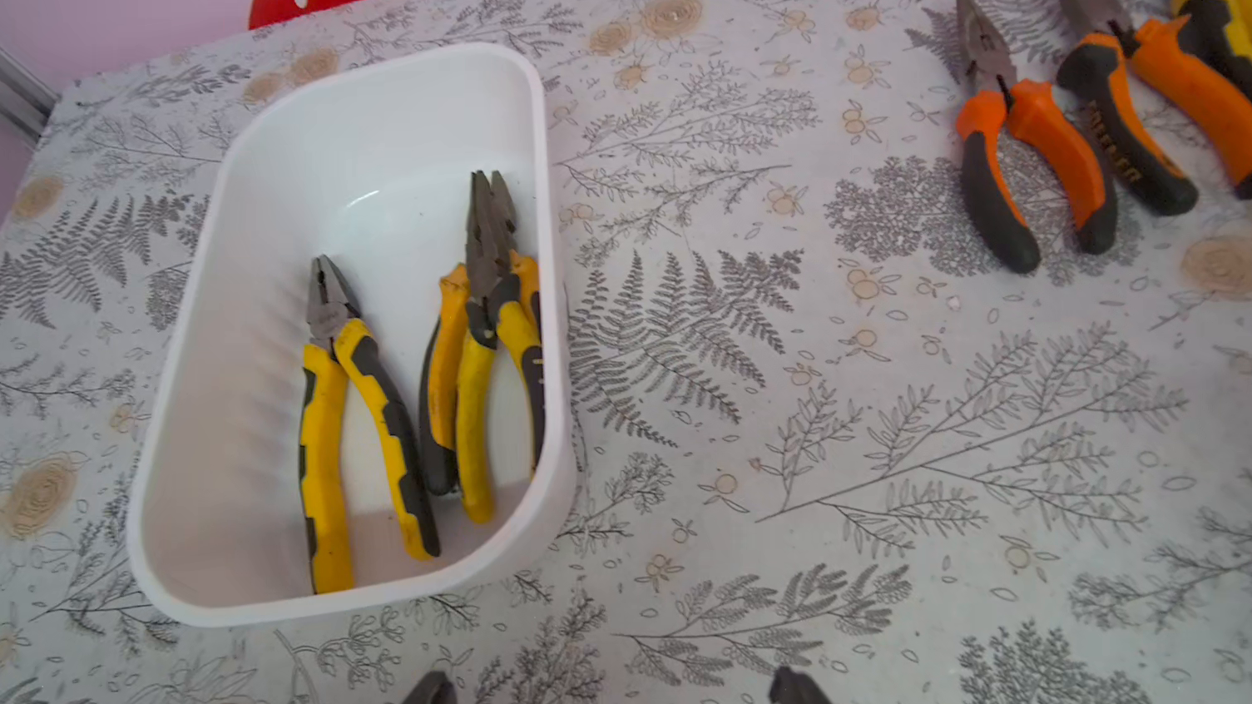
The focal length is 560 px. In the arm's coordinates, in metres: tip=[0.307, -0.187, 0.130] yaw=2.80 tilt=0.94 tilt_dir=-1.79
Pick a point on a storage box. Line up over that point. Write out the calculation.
Storage box: at (371, 116)
Spot straight below the gripper: (690, 680)
Offset right in the image: about -0.150 m
Offset up in the image: about 0.247 m
Image right, in the arm's axes = (cos(yaw), sin(yaw)) = (cos(2.80), sin(2.80)) = (-0.942, 0.335)
Image up, in the arm's axes = (-sin(yaw), cos(yaw)) = (-0.335, -0.942)
Move = offset right * image right + offset up * image up = -0.150 * (-0.942, 0.335) + 0.247 * (-0.335, -0.942) = (0.059, -0.283) m
Target = tip + move = (0.307, -0.187) + (0.059, -0.283) = (0.366, -0.470) m
Distance to move = sqrt(0.059^2 + (-0.283)^2) = 0.289 m
Already lined up (within 0.02 m)? 0.289 >= 0.02, so no
